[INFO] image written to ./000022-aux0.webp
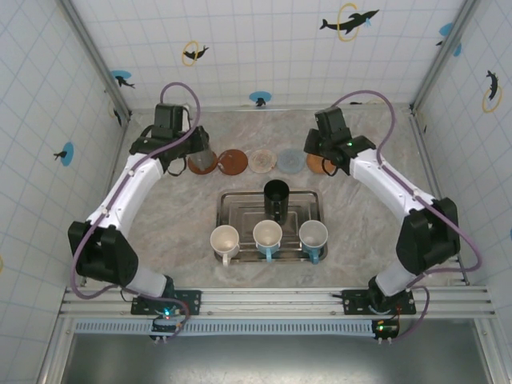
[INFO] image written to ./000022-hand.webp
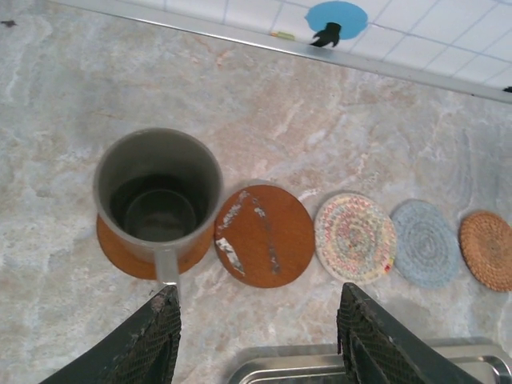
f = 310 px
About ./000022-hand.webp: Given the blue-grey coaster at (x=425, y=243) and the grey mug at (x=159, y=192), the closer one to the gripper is the grey mug.
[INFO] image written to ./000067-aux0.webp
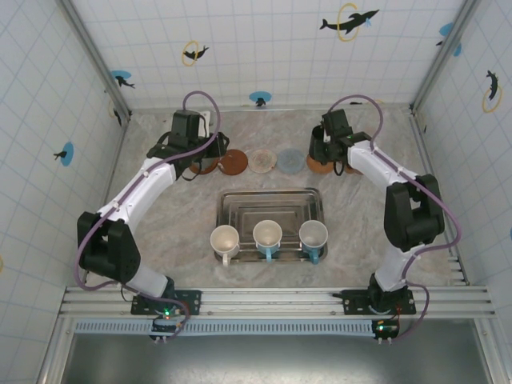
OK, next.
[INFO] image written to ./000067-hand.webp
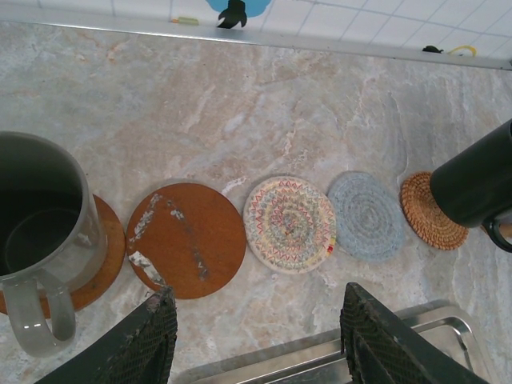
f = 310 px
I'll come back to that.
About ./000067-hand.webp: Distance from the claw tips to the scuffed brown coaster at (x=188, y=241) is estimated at 8.0 inches.
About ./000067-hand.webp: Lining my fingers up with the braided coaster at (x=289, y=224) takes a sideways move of 1.4 inches right.
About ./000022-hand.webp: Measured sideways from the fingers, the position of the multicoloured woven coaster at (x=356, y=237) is 4.5 inches right.
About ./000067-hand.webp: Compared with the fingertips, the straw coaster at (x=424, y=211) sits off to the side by 8.4 inches right.
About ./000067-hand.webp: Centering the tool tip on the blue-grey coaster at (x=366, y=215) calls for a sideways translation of 5.0 inches right.
